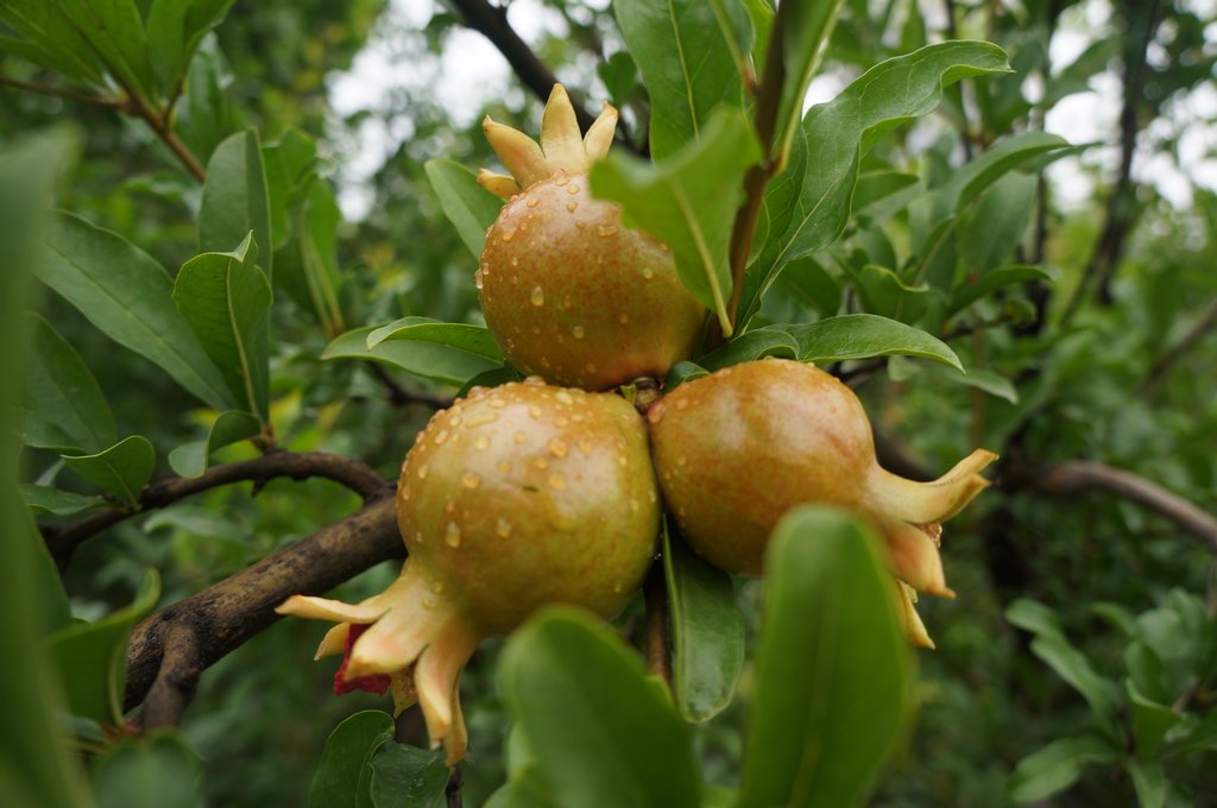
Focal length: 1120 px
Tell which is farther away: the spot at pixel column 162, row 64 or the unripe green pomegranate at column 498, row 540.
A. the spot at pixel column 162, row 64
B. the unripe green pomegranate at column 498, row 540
A. the spot at pixel column 162, row 64
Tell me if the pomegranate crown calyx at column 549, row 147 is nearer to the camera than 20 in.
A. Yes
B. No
A. Yes
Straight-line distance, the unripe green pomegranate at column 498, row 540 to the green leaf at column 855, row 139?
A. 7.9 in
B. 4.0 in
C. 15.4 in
B. 4.0 in
